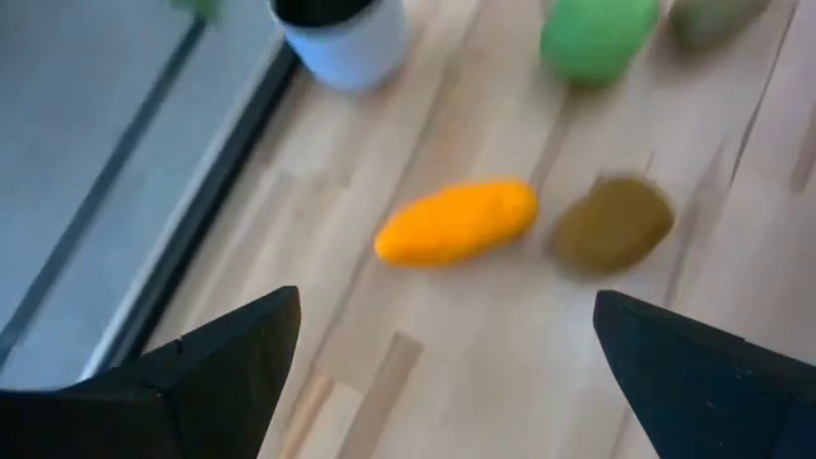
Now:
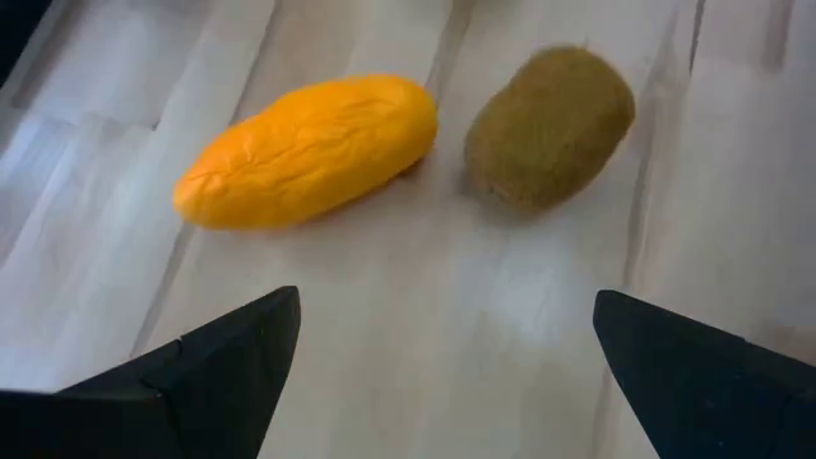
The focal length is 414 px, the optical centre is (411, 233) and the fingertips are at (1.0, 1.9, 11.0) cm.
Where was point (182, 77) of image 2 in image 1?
[366, 155]
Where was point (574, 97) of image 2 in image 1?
[629, 216]
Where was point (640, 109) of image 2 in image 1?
[686, 209]
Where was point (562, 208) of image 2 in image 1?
[617, 275]
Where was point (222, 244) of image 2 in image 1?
[392, 271]
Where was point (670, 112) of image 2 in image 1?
[710, 213]
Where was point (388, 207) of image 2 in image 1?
[499, 261]
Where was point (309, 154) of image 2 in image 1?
[460, 228]
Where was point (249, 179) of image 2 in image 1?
[424, 239]
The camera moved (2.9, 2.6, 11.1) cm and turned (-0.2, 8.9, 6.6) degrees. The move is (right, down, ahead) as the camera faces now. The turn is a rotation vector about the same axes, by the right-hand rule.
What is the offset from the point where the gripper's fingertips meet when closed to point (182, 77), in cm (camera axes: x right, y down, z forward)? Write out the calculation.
Match in image 1: (366, 155)
Lens distortion: small
With the camera's turn undone = (366, 155) rotated by (0.2, -8.9, -6.6) degrees = (290, 161)
Parallax in x = 290 - 182 = 108 px
Pixels from centre = 290 - 411 = -121 px
Depth = (focal length * move right - pixels from centre * move ahead) / parallax = (414 * 2.9 - (-121) * 11.1) / 108 = (1200.6 - (-1343.1)) / 108 = 2543.7 / 108 = 23.6 cm
Right of the camera: about -13.2 cm
Down from the camera: about -9.0 cm
Offset = (right, down, depth) - fingertips = (-13.2, -9.0, 23.6) - (1.0, 1.9, 11.0) = (-14.2, -10.9, 12.6) cm
Between the fingers? no
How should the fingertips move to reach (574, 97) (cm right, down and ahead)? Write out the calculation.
Match in image 1: (629, 216)
Lens distortion: small
With the camera's turn undone = (629, 216) rotated by (0.2, -8.9, -6.6) degrees = (549, 196)
Parallax in y = 196 - 97 = 99 px
Pixels from centre = 196 - 233 = -37 px
Depth = (focal length * move down - pixels from centre * move ahead) / parallax = (414 * 2.6 - (-37) * 11.1) / 99 = (1076.4 - (-410.7)) / 99 = 1487.1 / 99 = 15.0 cm
Right of the camera = (x - centre x) * depth / focal length = (574 - 411) * 15.0 / 414 = 5.9 cm
Down from the camera = (y - centre y) * depth / focal length = (97 - 233) * 15.0 / 414 = -4.9 cm
Offset = (right, down, depth) - fingertips = (5.9, -4.9, 15.0) - (1.0, 1.9, 11.0) = (4.9, -6.8, 4.0) cm
Between the fingers? no
